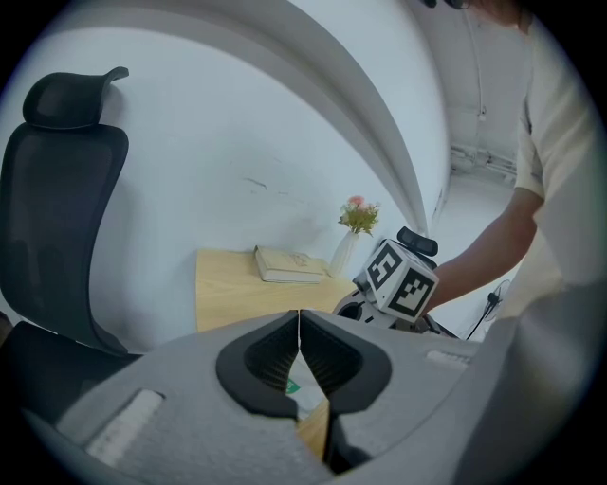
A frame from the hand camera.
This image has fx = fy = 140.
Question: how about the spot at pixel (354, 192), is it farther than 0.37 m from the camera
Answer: yes

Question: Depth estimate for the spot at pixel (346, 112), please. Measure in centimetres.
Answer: Around 49.2 cm.

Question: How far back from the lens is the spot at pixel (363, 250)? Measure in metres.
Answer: Approximately 1.052 m.

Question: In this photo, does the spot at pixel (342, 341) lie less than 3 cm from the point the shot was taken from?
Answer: no

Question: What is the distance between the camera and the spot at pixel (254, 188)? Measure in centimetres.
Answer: That's 43.9 cm.

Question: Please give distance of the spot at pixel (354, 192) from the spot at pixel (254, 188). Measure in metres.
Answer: 0.527 m or so.

